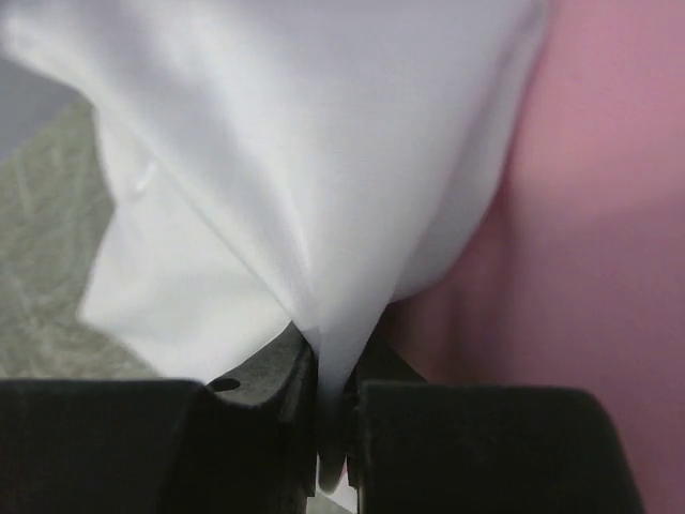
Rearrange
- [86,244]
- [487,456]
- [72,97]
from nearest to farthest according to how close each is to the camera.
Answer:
[487,456], [72,97], [86,244]

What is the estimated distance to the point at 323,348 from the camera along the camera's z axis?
101mm

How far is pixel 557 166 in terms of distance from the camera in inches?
4.95

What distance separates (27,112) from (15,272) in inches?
6.27

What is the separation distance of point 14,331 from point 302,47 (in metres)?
0.431

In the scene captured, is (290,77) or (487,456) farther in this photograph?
(290,77)

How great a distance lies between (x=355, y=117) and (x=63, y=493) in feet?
0.413

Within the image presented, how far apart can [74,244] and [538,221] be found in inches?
14.06

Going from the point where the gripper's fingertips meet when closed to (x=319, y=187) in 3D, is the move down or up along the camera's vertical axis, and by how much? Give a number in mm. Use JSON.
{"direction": "up", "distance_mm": 40}

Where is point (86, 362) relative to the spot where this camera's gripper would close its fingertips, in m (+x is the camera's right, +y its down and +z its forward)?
(-0.228, 0.076, 0.217)

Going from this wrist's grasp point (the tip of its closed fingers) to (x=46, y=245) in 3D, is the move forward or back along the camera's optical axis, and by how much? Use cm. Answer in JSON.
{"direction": "forward", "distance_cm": 21.0}

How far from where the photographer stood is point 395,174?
5.24 inches

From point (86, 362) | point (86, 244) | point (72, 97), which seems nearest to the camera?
point (72, 97)

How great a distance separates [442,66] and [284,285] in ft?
0.282

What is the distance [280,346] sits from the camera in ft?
0.321

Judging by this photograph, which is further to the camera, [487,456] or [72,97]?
[72,97]

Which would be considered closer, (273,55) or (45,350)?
(273,55)

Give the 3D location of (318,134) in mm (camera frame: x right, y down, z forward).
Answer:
(-11, -40, 139)

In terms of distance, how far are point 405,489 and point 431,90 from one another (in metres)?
0.127

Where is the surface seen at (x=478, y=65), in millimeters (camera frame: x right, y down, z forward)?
(41, -60, 133)

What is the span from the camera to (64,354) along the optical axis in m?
0.378

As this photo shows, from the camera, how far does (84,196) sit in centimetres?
32.7

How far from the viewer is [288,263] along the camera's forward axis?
0.136 m

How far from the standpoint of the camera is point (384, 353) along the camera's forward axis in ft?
0.302

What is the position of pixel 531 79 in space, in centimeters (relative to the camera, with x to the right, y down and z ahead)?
(5.9, -5.7, 13.6)

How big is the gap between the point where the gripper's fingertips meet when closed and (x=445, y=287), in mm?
40

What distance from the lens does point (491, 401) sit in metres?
0.033
